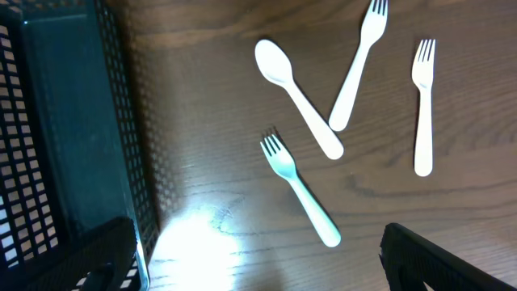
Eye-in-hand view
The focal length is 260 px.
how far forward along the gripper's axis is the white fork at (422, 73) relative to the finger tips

About 24.3 cm.

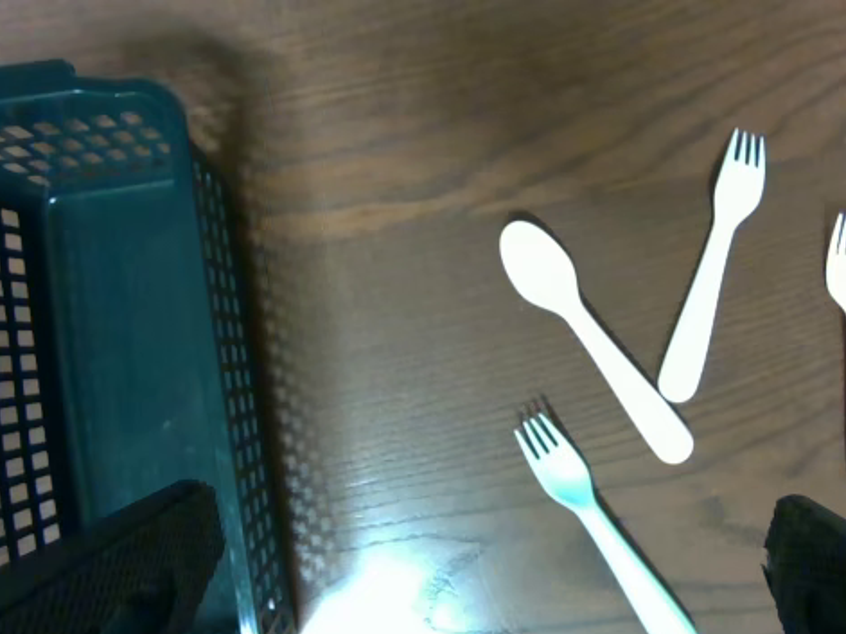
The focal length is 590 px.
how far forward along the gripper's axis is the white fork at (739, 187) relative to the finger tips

About 25.5 cm.

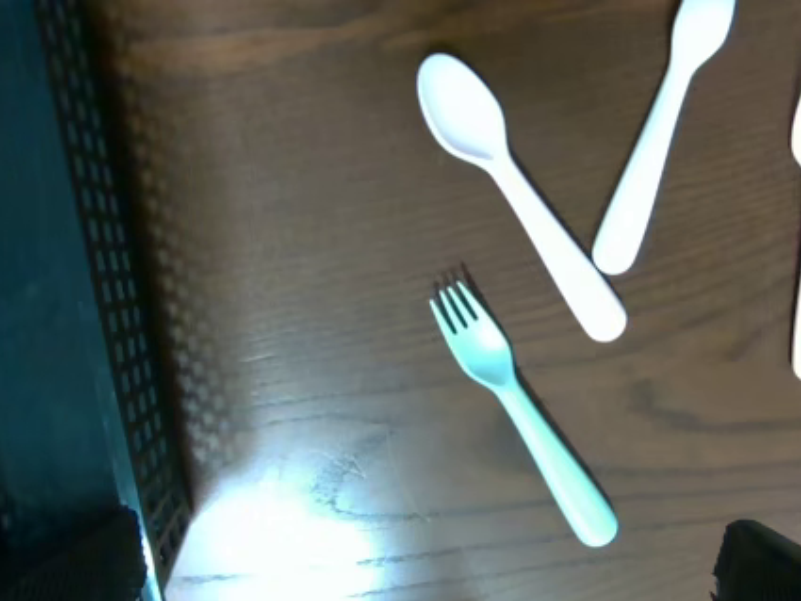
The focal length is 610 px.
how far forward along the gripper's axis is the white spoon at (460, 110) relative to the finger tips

About 22.9 cm.

